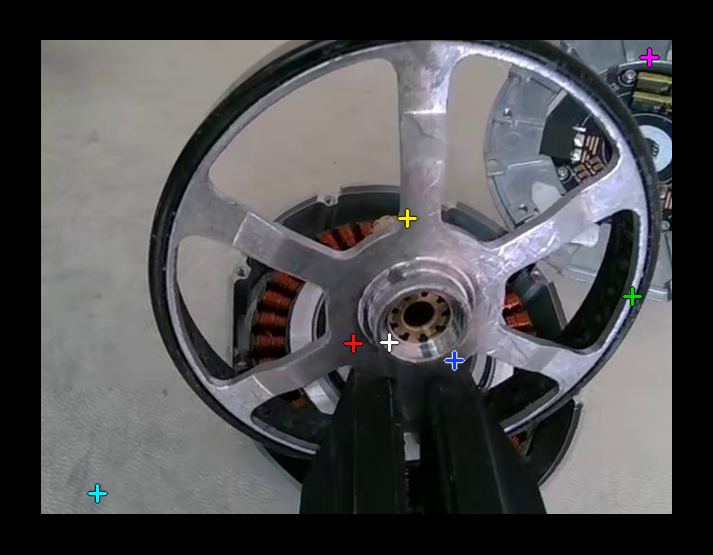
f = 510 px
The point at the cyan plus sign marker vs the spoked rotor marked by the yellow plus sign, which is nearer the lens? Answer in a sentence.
The nearer one is the spoked rotor marked by the yellow plus sign.
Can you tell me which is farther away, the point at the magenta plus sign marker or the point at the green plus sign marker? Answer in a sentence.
The point at the magenta plus sign marker is more distant.
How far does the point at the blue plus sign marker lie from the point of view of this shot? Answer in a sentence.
It's 8.6 cm away.
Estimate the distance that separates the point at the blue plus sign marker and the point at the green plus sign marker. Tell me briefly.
Approximately 3.3 cm.
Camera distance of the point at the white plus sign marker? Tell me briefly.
8.4 cm, roughly.
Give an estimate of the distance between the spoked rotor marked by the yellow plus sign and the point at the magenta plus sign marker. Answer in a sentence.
It's about 12.4 cm.
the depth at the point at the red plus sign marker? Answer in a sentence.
That's 8.5 cm.
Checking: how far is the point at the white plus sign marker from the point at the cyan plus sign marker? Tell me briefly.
roughly 8.0 cm
